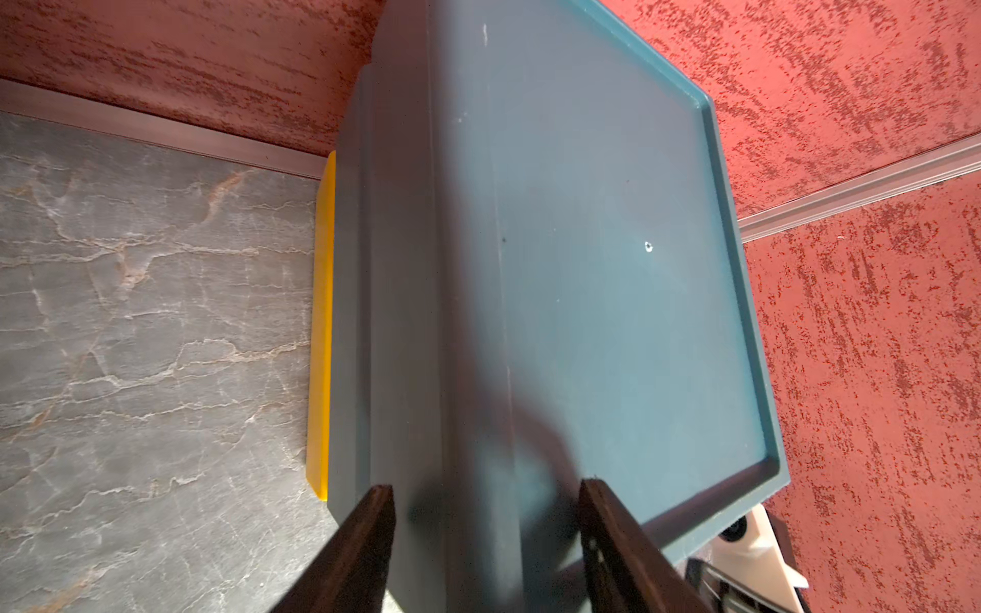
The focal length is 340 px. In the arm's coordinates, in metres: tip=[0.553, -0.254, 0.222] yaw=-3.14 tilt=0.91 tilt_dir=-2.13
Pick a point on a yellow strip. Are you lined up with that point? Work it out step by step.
Yellow strip: at (318, 418)
Where the gripper would land, going straight down: (486, 498)
Offset right in the image ≈ -0.020 m
Offset up in the image ≈ 0.016 m
Image right, in the arm's axes = (cos(yaw), sin(yaw)) = (cos(-3.14), sin(-3.14)) = (-1.000, -0.002)
Image up, in the arm's axes = (-sin(yaw), cos(yaw)) = (0.002, -1.000)
Move = offset right × image right + offset up × image up = -0.020 × (-1.000, -0.002) + 0.016 × (0.002, -1.000) = (0.020, -0.016) m
New position = tip + move = (0.553, -0.254) + (0.020, -0.016) = (0.573, -0.270) m
Distance to move = √(0.020² + (-0.016)²) = 0.026 m
Lined up (within 0.02 m)? 0.026 ≥ 0.02, so no
